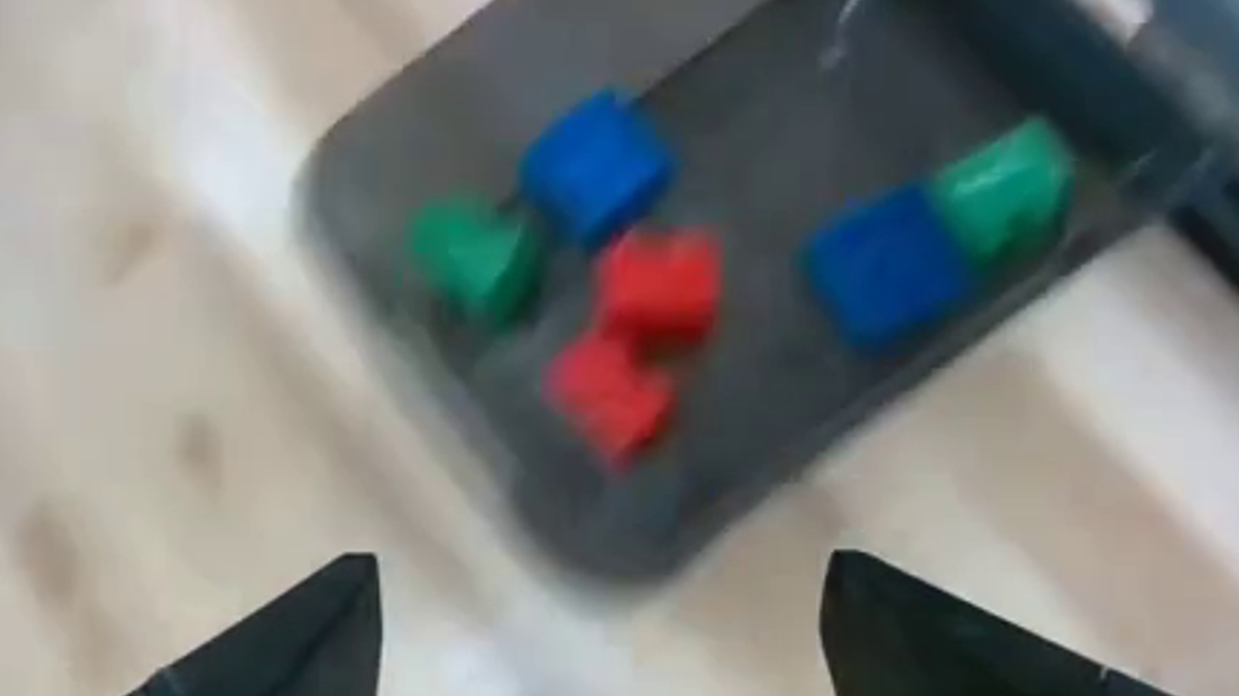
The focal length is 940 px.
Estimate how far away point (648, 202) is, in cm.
29.1
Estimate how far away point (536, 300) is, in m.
0.300
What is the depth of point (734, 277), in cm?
29.3
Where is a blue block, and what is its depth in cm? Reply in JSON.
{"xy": [593, 162], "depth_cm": 28.1}
